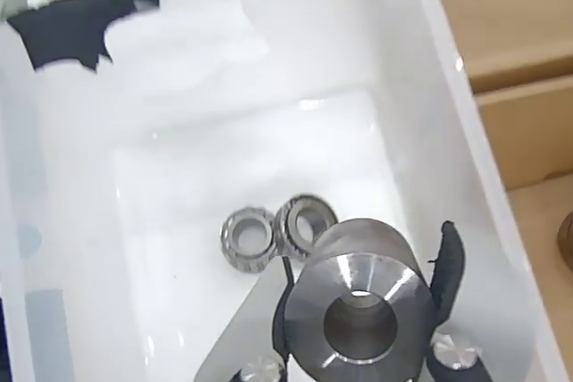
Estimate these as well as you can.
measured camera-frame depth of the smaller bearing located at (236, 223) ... 24.3 cm
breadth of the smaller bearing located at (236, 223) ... 3.0 cm
